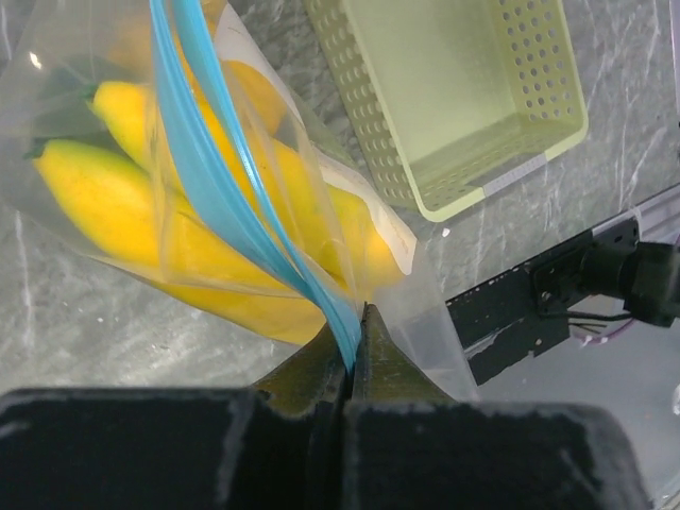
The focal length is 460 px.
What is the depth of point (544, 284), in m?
0.554
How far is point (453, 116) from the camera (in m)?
0.468
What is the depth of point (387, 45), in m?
0.423
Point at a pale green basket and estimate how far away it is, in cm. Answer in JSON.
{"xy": [454, 69], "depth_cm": 46.1}
